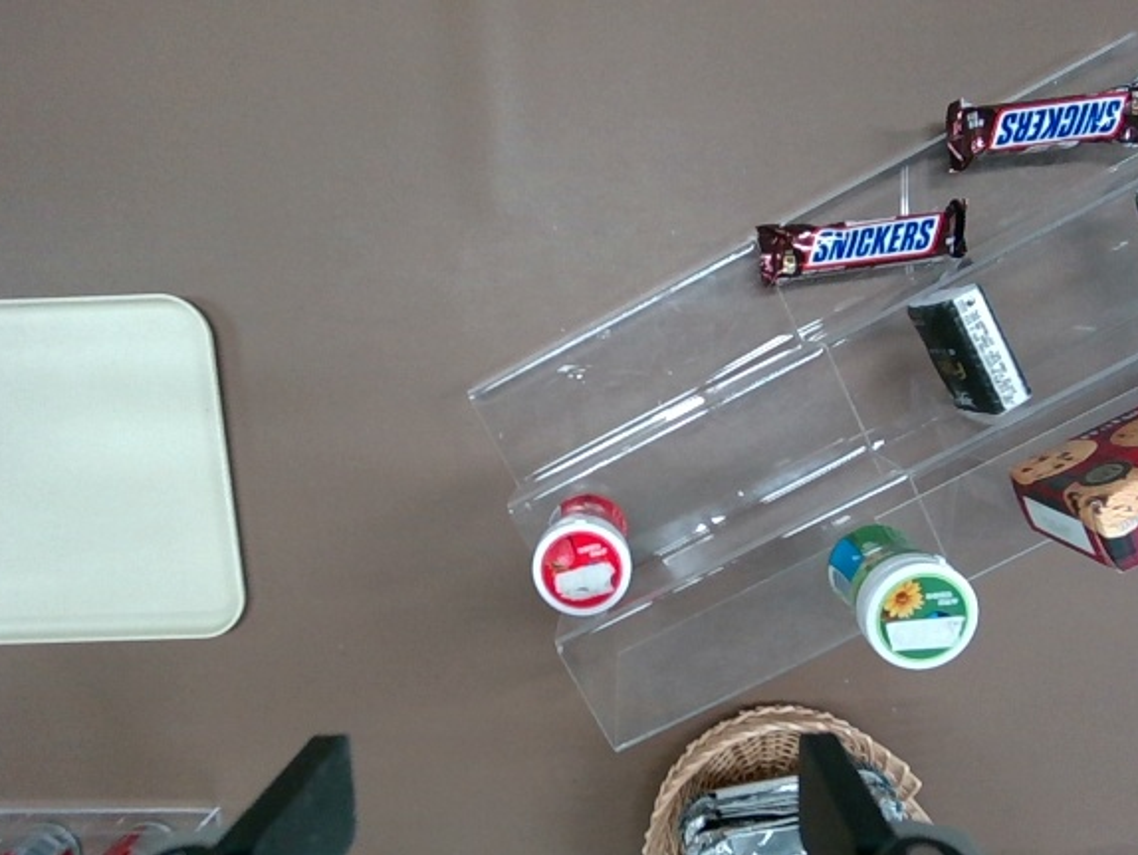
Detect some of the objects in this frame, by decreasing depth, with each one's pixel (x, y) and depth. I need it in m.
Snickers candy bar: [788, 250], 0.503 m
Snickers candy bar: [960, 332], 0.427 m
white bottle with red cap: [581, 566], 0.400 m
white bottle with green cap: [916, 610], 0.355 m

